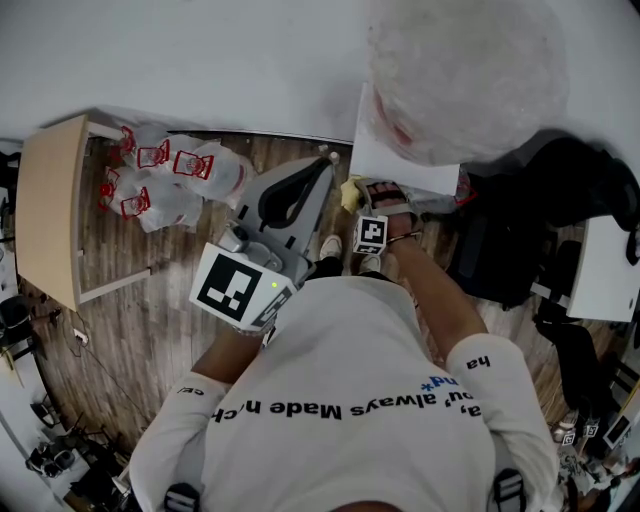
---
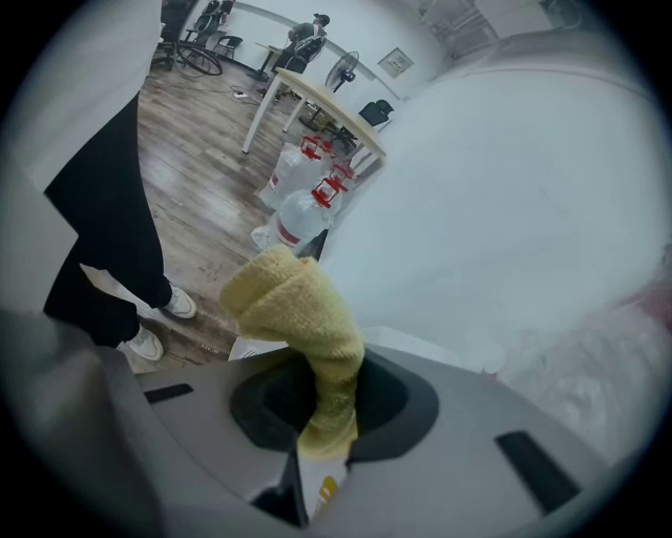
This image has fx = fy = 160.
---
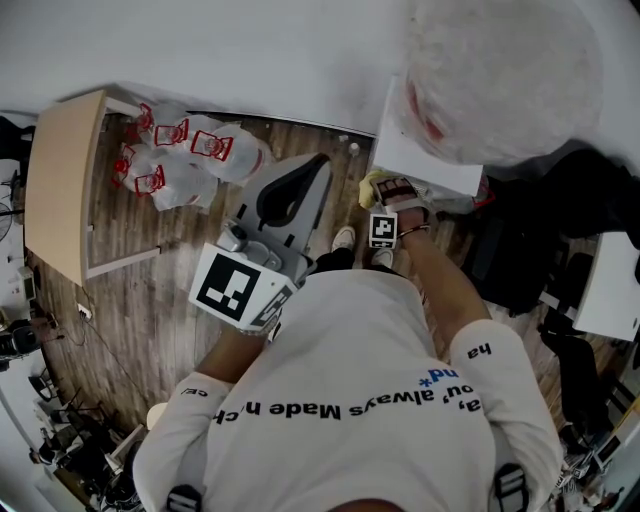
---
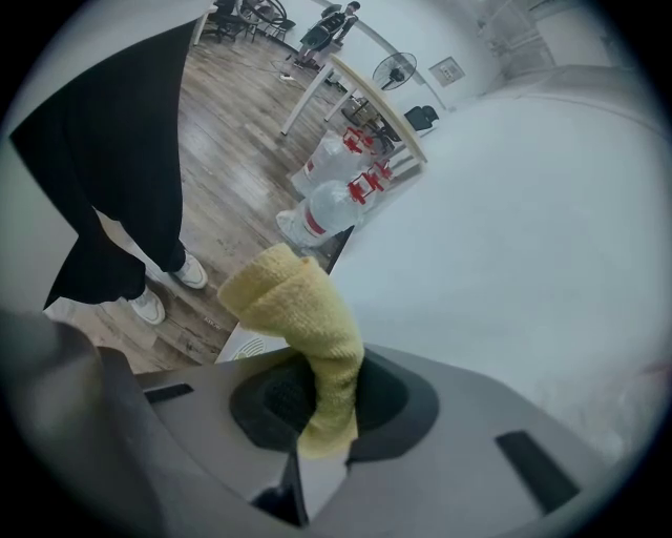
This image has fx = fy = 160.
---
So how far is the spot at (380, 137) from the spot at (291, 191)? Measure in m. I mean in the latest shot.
2.208 m

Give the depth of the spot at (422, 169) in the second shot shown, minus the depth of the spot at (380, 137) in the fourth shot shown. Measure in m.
-1.480 m

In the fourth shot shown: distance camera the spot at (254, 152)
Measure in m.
0.881 m

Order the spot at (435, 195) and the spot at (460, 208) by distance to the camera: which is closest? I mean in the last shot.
the spot at (460, 208)

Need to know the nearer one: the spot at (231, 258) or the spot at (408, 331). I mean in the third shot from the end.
the spot at (408, 331)

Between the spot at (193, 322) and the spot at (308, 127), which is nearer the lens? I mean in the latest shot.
the spot at (193, 322)

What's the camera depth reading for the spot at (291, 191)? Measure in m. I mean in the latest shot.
1.009 m

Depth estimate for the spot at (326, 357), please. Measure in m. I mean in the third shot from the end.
0.076 m

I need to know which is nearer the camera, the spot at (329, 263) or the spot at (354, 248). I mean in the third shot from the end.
the spot at (354, 248)

